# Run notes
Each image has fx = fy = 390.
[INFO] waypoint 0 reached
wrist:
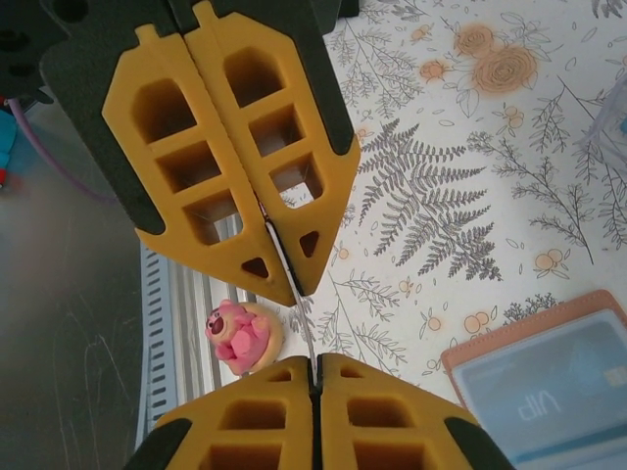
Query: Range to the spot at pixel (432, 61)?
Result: Around 33.0 centimetres
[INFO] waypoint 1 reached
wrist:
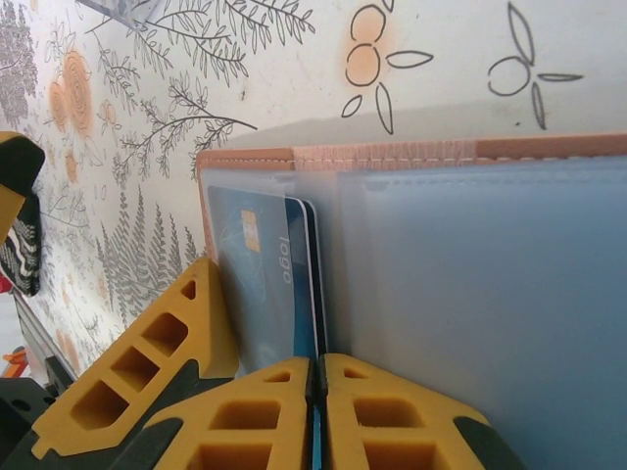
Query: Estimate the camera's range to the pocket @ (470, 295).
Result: Around 6.8 centimetres
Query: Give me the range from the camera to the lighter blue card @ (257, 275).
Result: Around 10.9 centimetres
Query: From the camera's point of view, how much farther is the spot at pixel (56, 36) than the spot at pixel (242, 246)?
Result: Around 10.7 centimetres
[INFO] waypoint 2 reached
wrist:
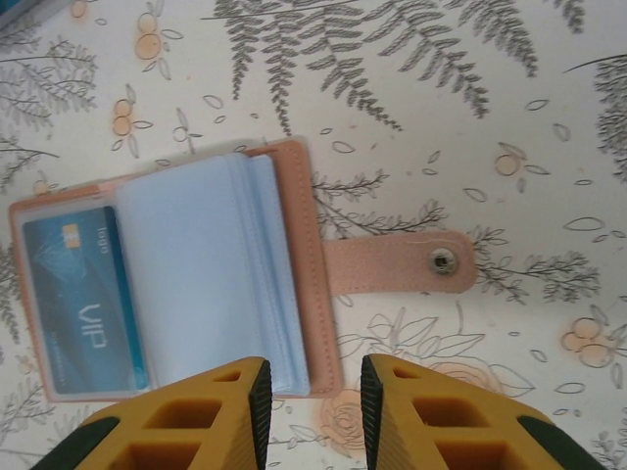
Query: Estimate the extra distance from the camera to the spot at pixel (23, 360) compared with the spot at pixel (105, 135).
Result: Around 2.8 centimetres
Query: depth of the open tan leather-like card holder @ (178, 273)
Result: Around 16.5 centimetres
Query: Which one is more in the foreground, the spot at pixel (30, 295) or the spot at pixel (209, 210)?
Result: The spot at pixel (209, 210)
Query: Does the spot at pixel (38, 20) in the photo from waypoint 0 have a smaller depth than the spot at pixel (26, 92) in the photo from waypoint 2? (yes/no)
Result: Yes
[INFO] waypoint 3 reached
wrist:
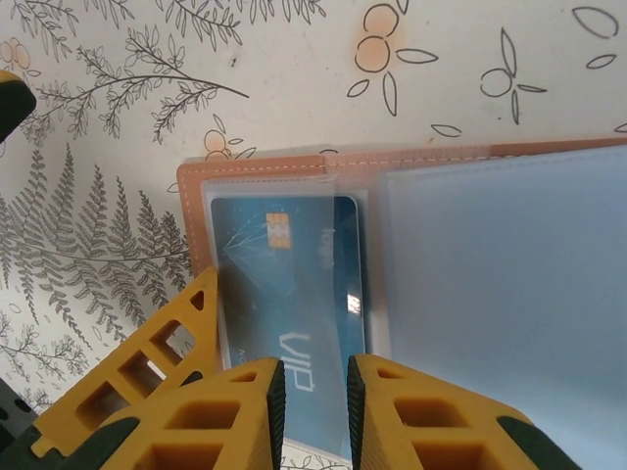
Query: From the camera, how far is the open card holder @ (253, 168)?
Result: Around 12.5 centimetres
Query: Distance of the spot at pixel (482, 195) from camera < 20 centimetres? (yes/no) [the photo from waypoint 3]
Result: Yes
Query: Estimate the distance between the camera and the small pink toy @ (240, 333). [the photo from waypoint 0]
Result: Around 29.7 centimetres
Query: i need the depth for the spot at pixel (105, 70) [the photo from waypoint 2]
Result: Around 17.7 centimetres
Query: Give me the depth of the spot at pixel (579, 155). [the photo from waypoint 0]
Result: Around 25.3 centimetres
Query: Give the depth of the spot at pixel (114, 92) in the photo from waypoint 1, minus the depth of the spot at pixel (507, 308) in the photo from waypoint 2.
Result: 4.2 centimetres
